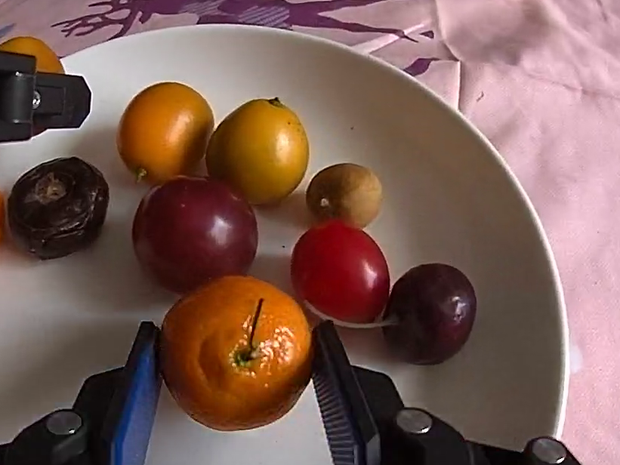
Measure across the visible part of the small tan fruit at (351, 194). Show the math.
Real size ~ 2.5 cm
Opposite edges: (307, 188), (382, 199)
Size in the image = sqrt((382 - 307)**2 + (199 - 188)**2) = 76 px
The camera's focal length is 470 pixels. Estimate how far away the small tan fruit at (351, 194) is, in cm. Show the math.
Depth = focal length * real size / size in the image = 470 * 2.5 / 76 = 15.5 cm
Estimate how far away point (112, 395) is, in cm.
8.6
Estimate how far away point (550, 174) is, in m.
0.168
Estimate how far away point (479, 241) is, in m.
0.136
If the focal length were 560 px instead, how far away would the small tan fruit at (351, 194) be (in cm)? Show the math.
Depth = focal length * real size / size in the image = 560 * 2.5 / 76 = 18.4 cm
